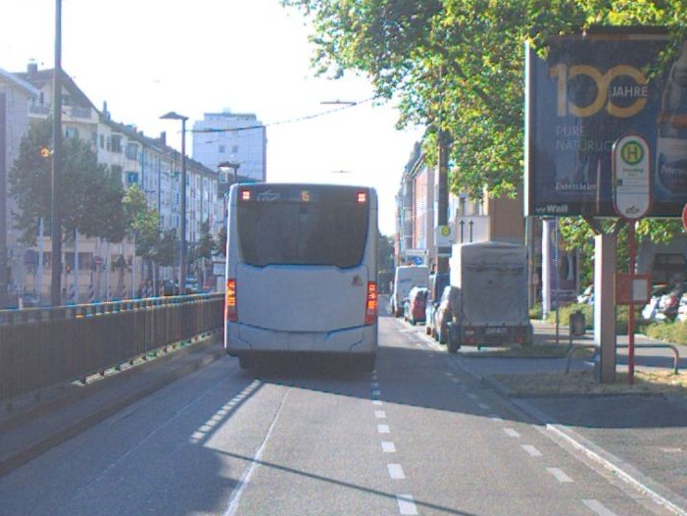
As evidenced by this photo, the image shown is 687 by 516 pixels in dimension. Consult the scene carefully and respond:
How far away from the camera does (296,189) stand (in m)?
25.5

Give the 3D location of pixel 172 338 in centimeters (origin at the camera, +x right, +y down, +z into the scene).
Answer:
(-312, 140, 2895)

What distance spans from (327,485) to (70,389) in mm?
6836

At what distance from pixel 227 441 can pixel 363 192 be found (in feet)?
34.9

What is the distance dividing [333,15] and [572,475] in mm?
43445

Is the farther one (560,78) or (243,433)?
(560,78)

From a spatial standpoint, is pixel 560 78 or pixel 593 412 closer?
pixel 593 412

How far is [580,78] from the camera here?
24.8 metres

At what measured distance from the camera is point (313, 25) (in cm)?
5581

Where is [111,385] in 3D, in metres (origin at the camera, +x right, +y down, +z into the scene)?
(-3.04, 1.58, 20.69)

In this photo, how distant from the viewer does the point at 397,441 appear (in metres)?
15.8

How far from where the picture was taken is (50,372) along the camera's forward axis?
17145 mm

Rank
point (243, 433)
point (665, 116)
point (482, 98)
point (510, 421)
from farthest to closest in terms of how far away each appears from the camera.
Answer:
point (482, 98), point (665, 116), point (510, 421), point (243, 433)

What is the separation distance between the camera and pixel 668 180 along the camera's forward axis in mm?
24805

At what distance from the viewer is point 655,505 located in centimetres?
1146

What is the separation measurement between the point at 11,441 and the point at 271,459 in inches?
89.7

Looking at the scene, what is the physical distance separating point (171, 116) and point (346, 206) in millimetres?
8351

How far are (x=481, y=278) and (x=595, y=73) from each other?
13.0 m

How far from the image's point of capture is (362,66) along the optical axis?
52.1 meters

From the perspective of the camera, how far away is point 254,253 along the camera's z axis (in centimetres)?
2552

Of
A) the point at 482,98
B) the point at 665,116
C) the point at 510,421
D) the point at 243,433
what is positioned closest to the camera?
the point at 243,433

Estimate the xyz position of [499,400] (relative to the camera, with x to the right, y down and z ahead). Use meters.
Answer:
(2.18, 1.90, 22.11)
